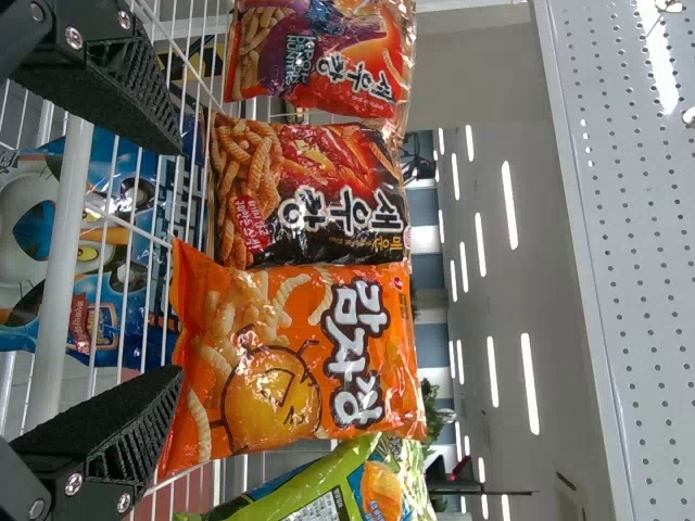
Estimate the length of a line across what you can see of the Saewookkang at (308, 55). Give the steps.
Actual span ≈ 20.6 cm
Edges: (228, 52), (414, 60)
Span in pixels = √((414 − 228)² + (60 − 52)²) = 186 px
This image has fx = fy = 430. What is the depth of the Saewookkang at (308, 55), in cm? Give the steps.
Depth = focal length × actual span / span in pixels = 430 × 20.6 / 186 = 47.6 cm
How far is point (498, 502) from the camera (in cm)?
503.5
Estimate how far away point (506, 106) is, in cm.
221.4
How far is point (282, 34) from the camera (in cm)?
42.9
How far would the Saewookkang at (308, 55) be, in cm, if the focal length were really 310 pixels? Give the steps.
Depth = focal length × actual span / span in pixels = 310 × 20.6 / 186 = 34.3 cm
